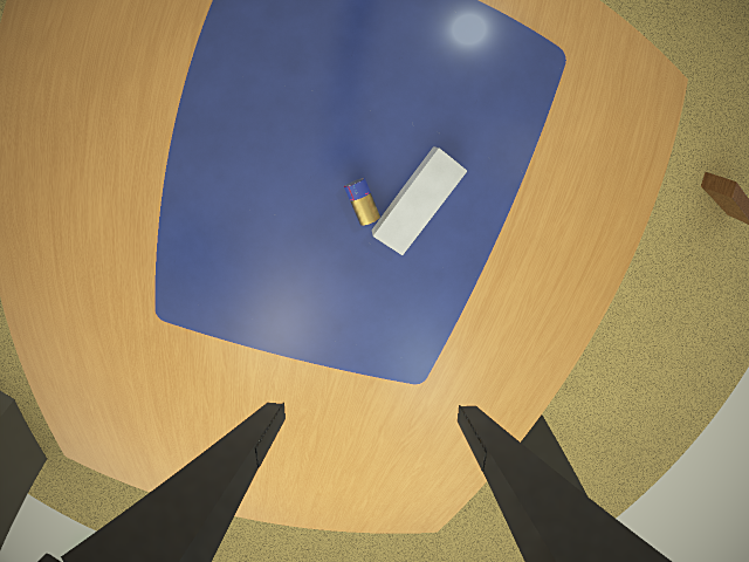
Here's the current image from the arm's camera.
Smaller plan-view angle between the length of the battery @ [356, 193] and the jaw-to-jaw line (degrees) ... 68 deg
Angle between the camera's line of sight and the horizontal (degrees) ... 64 deg
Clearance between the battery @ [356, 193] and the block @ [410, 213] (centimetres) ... 0.4 centimeters
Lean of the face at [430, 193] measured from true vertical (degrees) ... 90 deg
